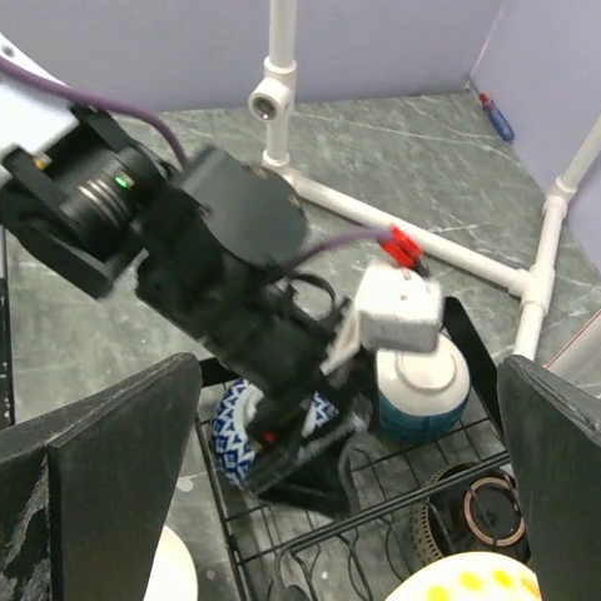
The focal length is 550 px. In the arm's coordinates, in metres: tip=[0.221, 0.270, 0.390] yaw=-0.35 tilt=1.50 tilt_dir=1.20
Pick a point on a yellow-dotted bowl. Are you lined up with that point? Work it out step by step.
Yellow-dotted bowl: pixel (471, 576)
Spot straight below the gripper: (271, 585)
Gap right in the image ≈ 0.075 m
Gap up in the image ≈ -0.032 m
Image right, in the arm's axes = (cos(yaw), sin(yaw)) = (cos(-0.35), sin(-0.35)) = (0.939, -0.343)
Image up, in the arm's axes = (-sin(yaw), cos(yaw)) = (0.343, 0.939)
Move = gap right × image right + gap up × image up = 0.075 × (0.939, -0.343) + (-0.032) × (0.343, 0.939) = (0.059, -0.056) m
Target = tip + move = (0.221, 0.270) + (0.059, -0.056) = (0.280, 0.214) m
Length of the move = √(0.059² + (-0.056)²) = 0.081 m
Lined up (within 0.02 m)? 0.081 ≥ 0.02, so no
